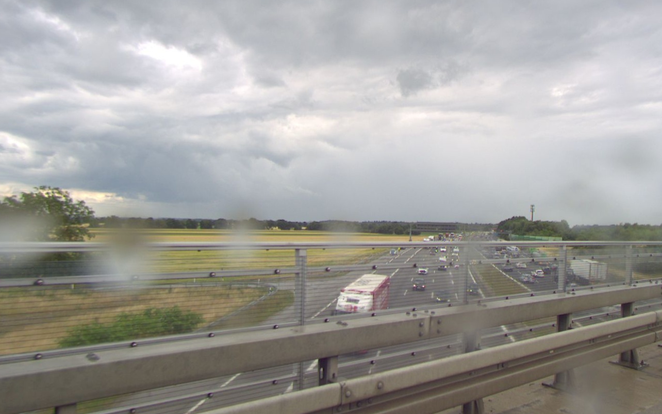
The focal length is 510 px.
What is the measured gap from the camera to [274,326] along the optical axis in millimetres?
44185

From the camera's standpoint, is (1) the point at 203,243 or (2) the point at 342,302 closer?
(1) the point at 203,243

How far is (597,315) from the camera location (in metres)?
6.76

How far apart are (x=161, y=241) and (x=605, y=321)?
6.56m

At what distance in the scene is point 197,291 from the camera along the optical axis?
67860mm

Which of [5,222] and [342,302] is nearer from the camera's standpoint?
[342,302]

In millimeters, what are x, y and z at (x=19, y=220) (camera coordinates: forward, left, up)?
(70428, 40892, -1819)

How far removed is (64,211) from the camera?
75.2 m

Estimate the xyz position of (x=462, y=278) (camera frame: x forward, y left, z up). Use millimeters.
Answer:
(5143, -1345, -705)

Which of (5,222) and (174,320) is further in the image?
(5,222)

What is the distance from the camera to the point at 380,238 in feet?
14.7

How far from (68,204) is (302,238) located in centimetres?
8099

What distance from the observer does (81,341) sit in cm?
3249

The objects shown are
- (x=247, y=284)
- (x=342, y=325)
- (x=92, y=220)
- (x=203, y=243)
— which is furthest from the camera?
(x=92, y=220)

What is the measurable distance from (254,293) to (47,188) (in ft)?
111

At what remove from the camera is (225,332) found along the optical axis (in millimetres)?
41621

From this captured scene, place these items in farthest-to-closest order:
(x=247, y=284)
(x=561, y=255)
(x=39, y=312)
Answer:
(x=247, y=284) > (x=39, y=312) > (x=561, y=255)

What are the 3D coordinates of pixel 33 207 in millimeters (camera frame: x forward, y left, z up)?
(72859, 40458, -116)

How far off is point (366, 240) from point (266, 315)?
153 ft

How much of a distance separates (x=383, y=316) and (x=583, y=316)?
42170 millimetres

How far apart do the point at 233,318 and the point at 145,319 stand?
11.2 meters

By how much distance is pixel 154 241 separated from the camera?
3.34m

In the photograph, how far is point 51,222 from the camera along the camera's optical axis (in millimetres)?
73342
